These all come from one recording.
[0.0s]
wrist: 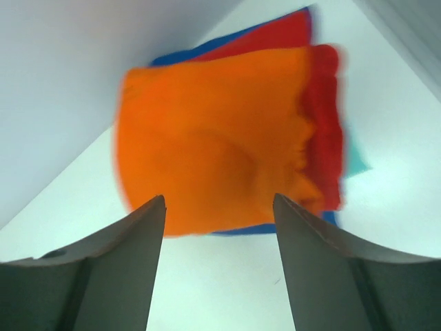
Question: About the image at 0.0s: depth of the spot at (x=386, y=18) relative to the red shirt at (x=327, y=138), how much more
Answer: 7.7 cm

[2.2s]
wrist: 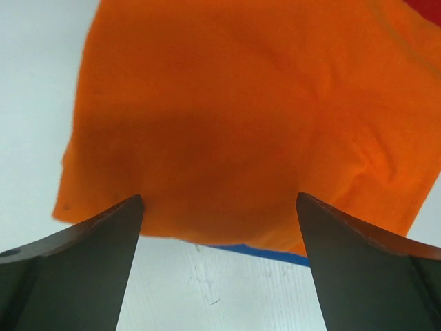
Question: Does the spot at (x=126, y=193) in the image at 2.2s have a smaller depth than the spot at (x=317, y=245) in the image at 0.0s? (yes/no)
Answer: no

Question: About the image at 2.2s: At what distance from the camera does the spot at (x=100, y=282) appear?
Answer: 9.8 cm

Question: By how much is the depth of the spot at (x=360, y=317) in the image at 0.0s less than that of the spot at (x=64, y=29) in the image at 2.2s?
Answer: 19.5 cm

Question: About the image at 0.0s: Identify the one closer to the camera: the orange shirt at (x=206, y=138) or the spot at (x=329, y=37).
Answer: the orange shirt at (x=206, y=138)

